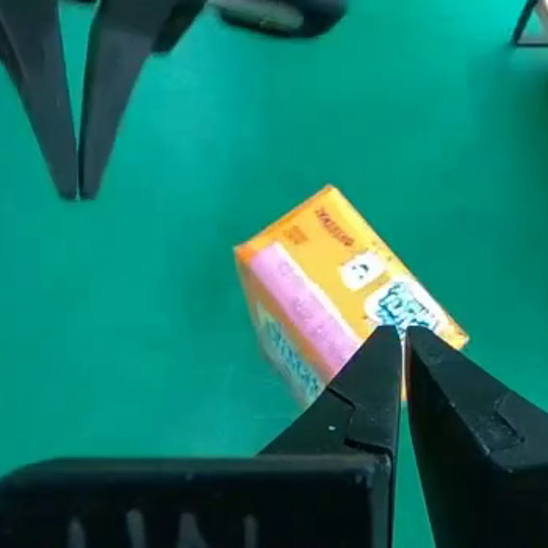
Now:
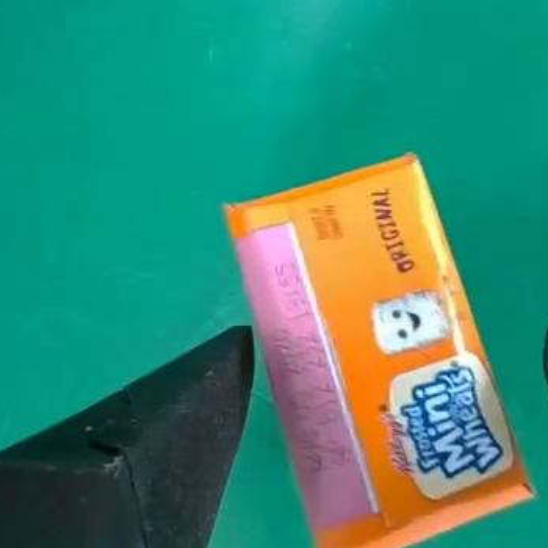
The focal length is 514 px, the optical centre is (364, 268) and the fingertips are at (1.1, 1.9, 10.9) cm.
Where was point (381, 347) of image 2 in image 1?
[351, 287]
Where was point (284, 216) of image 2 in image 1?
[270, 240]
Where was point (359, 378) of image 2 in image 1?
[347, 310]
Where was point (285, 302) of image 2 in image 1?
[289, 283]
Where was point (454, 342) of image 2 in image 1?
[390, 271]
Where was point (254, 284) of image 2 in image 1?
[268, 281]
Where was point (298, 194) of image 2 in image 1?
[272, 228]
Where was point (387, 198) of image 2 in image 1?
[324, 211]
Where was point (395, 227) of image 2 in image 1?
[335, 224]
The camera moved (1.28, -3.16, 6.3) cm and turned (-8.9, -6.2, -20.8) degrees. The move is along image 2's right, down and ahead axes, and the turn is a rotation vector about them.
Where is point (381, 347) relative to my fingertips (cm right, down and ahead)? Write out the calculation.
Match in image 1: (351, 287)
Lens distortion: small
Without the rotation = (351, 287) rotated by (8.9, 6.2, 20.8) degrees = (414, 213)
Parallax in y = 213 − 347 = -134 px
Pixels from centre = 213 − 268 = -55 px
Depth = (focal length × move down − pixels from centre × move ahead) ÷ parallax = (514 × (-3.16) − (-55) × 6.3) ÷ (-134) = (-1624.24 − (-346.5)) ÷ (-134) = -1277.74 ÷ (-134) = 9.5 cm
Right of the camera = (x − centre x) × depth ÷ focal length = (381 − 364) × 9.5 ÷ 514 = 0.3 cm
Down from the camera = (y − centre y) × depth ÷ focal length = (347 − 268) × 9.5 ÷ 514 = 1.5 cm
From the fingertips = (right, down, depth) − fingertips = (0.3, 1.5, 9.5) − (1.1, 1.9, 10.9) = (-0.8, -0.4, -1.4) cm
Would the fingertips close on that exact spot? yes
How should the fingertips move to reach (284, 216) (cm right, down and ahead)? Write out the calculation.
Match in image 1: (270, 240)
Lens distortion: small
Without the rotation = (270, 240) rotated by (8.9, 6.2, 20.8) degrees = (355, 139)
Parallax in y = 139 − 216 = -77 px
Pixels from centre = 139 − 268 = -129 px
Depth = (focal length × move down − pixels from centre × move ahead) ÷ parallax = (514 × (-3.16) − (-129) × 6.3) ÷ (-77) = (-1624.24 − (-812.7)) ÷ (-77) = -811.54 ÷ (-77) = 10.5 cm
Right of the camera = (x − centre x) × depth ÷ focal length = (284 − 364) × 10.5 ÷ 514 = -1.6 cm
Down from the camera = (y − centre y) × depth ÷ focal length = (216 − 268) × 10.5 ÷ 514 = -1.1 cm
From the fingertips = (right, down, depth) − fingertips = (-1.6, -1.1, 10.5) − (1.1, 1.9, 10.9) = (-2.7, -3.0, -0.4) cm
Would the fingertips close on that exact spot? no
